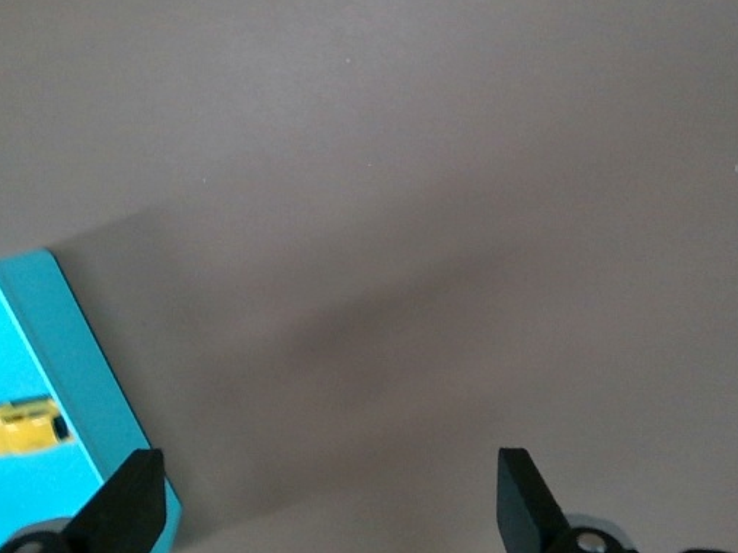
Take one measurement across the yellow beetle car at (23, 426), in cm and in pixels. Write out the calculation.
Actual span: about 5.1 cm
Endpoints: (18, 401), (30, 453)
Span in pixels = sqrt((30 - 18)^2 + (453 - 401)^2) = 53 px
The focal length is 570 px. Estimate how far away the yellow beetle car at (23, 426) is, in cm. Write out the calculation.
Depth = focal length * actual span / span in pixels = 570 * 5.1 / 53 = 54.8 cm
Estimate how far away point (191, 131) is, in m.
0.498
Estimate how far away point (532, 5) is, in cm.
48.4
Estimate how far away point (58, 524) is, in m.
0.577
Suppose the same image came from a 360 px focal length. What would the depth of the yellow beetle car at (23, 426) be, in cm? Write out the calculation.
Depth = focal length * actual span / span in pixels = 360 * 5.1 / 53 = 34.6 cm
